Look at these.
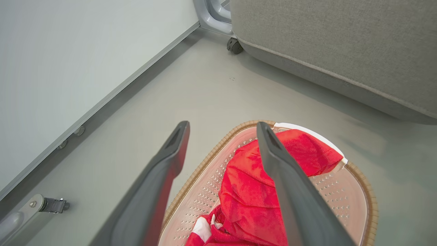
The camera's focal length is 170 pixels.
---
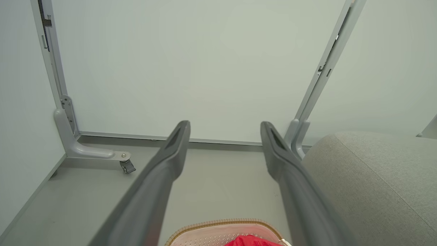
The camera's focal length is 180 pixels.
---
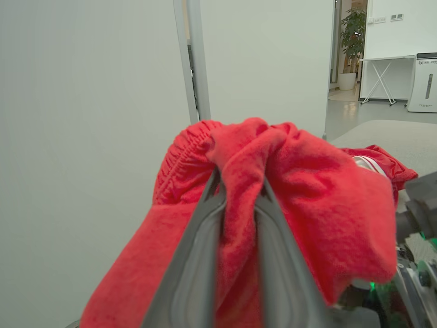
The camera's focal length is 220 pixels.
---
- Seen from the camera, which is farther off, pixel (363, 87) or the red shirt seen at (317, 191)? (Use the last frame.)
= pixel (363, 87)
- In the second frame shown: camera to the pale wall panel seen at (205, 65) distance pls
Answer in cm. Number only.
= 65.5
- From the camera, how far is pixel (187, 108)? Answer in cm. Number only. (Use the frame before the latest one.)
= 73.9
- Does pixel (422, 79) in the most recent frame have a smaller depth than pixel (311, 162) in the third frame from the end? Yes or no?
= no
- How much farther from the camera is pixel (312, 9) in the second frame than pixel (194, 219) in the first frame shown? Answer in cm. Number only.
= 29.1
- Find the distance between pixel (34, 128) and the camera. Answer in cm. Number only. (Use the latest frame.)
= 46.6
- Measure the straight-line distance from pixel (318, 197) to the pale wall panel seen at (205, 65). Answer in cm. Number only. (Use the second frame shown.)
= 64.5
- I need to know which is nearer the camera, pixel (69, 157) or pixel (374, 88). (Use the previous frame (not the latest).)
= pixel (69, 157)
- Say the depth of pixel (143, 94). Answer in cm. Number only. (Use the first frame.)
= 60.2
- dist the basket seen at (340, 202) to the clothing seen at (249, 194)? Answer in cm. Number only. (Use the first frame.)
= 14.9
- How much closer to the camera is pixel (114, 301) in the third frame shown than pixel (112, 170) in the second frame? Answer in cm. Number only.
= 60.3
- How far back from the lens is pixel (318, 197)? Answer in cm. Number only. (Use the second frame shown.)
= 6.3
